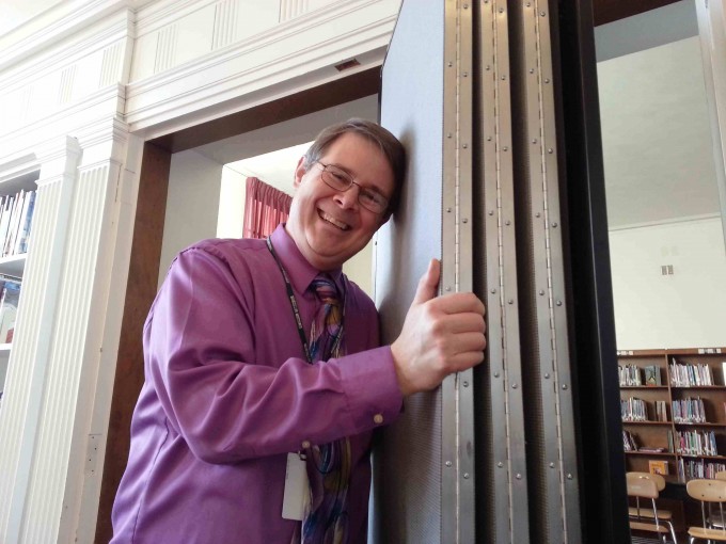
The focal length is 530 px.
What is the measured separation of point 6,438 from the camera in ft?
6.81

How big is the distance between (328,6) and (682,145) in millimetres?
4146

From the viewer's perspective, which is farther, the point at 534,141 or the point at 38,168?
the point at 38,168

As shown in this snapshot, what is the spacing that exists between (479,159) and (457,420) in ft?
1.08

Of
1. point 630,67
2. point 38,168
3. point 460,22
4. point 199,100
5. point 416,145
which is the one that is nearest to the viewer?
point 460,22

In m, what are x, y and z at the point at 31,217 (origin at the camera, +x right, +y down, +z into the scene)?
(-1.59, -0.26, 2.57)

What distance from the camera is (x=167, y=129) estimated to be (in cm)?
208

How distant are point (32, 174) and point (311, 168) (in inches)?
86.3

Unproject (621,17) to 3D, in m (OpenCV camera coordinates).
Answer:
(0.62, -0.61, 1.28)

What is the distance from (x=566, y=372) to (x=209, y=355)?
48cm

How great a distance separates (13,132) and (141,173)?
0.88m

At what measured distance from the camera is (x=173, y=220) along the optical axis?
7.46ft

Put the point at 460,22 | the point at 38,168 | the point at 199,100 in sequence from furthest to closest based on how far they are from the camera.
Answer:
the point at 38,168 > the point at 199,100 > the point at 460,22

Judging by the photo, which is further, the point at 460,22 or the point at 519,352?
the point at 460,22

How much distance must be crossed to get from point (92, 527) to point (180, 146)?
4.80 feet

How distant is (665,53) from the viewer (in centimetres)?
341

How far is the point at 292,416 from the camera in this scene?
69 cm

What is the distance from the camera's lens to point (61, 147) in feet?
7.27

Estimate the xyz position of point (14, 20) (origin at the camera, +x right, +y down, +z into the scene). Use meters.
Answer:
(-1.66, -1.19, 2.54)

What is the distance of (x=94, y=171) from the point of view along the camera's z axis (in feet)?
7.02

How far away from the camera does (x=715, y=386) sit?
566cm

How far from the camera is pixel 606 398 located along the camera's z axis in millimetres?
602

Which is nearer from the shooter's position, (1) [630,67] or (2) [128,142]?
(2) [128,142]
